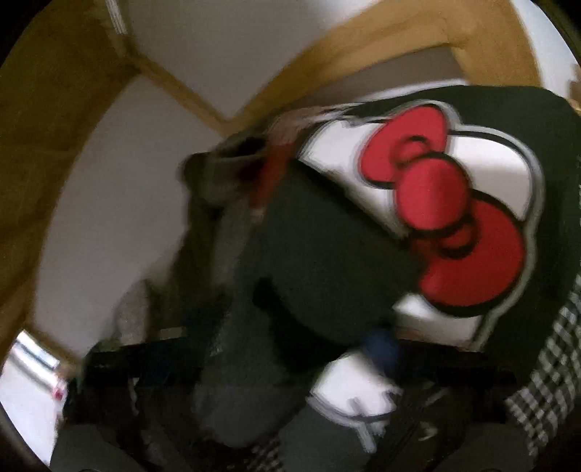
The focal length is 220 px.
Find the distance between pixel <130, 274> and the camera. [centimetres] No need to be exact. Approx. 102 cm
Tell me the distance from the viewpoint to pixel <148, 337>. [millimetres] Approx. 686 mm
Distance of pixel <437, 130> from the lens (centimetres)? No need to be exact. Approx. 12 cm
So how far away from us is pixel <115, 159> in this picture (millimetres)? Approx. 839 mm
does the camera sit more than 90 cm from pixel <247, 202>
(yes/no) No
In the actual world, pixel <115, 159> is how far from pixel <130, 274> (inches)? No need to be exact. Approx. 25 in
